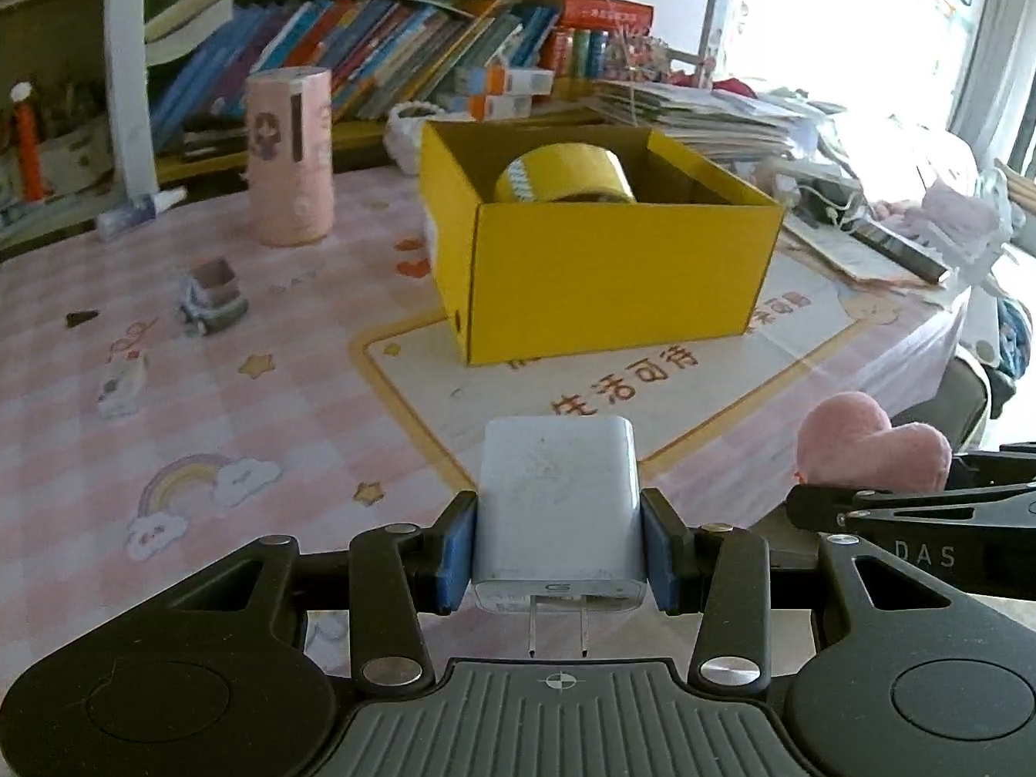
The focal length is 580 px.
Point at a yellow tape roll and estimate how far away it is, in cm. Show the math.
Position in the image: (565, 176)
Edge pixels: (502, 173), (623, 173)
Span in the image = 623 - 502 = 121 px
True span ~ 7.9 cm
Distance from the camera = focal length * true span / span in the image = 580 * 7.9 / 121 = 37.9 cm
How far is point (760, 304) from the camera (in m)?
0.534
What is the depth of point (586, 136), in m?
0.538
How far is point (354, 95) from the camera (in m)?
0.717
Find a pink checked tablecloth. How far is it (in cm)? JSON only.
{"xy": [176, 411], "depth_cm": 31.1}
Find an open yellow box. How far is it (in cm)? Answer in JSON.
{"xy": [607, 249], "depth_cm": 37.3}
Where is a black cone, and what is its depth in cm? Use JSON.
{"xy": [81, 318], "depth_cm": 36.3}
